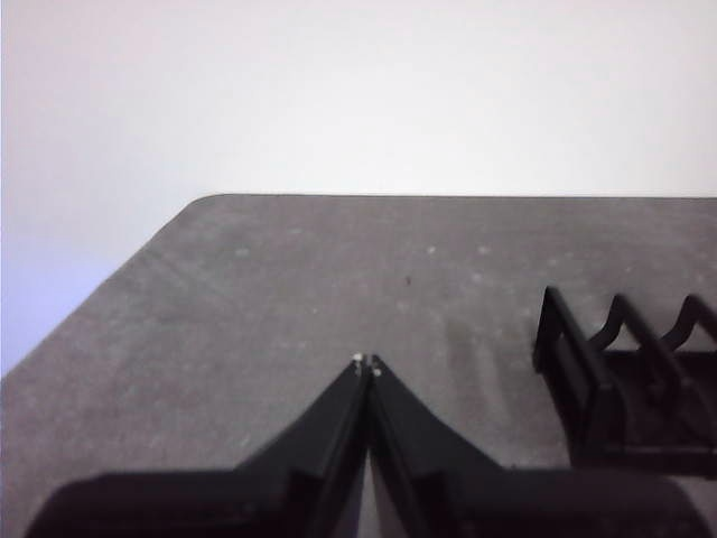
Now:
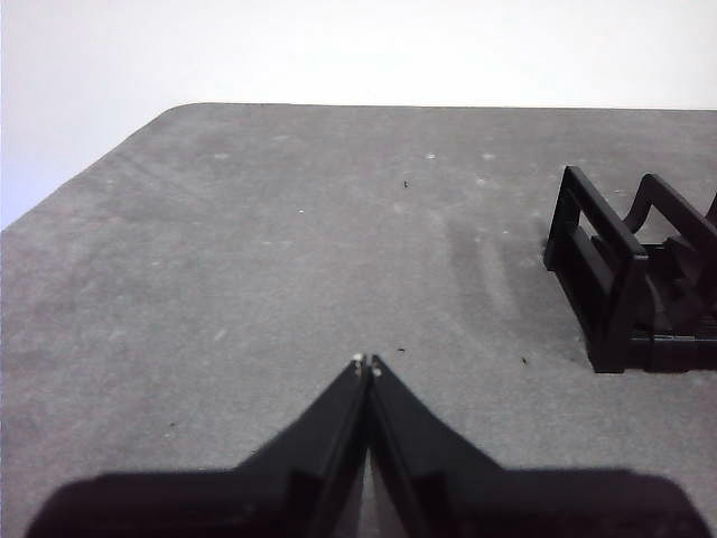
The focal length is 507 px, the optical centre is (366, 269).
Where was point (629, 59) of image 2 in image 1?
[612, 154]
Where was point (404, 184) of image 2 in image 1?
[407, 280]
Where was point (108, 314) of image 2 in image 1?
[147, 420]
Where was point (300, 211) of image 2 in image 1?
[314, 310]
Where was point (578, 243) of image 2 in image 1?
[560, 355]
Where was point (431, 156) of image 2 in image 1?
[432, 250]
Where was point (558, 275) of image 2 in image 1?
[545, 378]
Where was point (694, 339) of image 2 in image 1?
[660, 450]
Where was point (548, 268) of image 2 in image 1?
[536, 371]
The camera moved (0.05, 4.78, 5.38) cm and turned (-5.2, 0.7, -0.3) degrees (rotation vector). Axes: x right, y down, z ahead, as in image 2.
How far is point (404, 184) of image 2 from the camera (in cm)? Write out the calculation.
Same point in image 1: (407, 280)
Lens distortion: small
Corrected for the turn = (407, 280) rotated by (5.2, -0.7, 0.3) degrees = (401, 234)
Shift in y = 234 − 184 = 50 px
Pixels from centre = 234 − 269 = -35 px
Depth = (focal length × move down − pixels from centre × move ahead) ÷ shift = (507 × 4.78 − (-35) × 5.38) ÷ 50 = (2423.46 − (-188.3)) ÷ 50 = 2611.76 ÷ 50 = 52.2 cm
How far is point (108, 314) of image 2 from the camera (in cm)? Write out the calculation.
Same point in image 1: (147, 420)
Lens distortion: small
Corrected for the turn = (147, 420) rotated by (5.2, -0.7, 0.3) degrees = (144, 371)
Shift in y = 371 − 314 = 57 px
Pixels from centre = 371 − 269 = 102 px
Depth = (focal length × move down − pixels from centre × move ahead) ÷ shift = (507 × 4.78 − 102 × 5.38) ÷ 57 = (2423.46 − 548.76) ÷ 57 = 1874.7 ÷ 57 = 32.9 cm
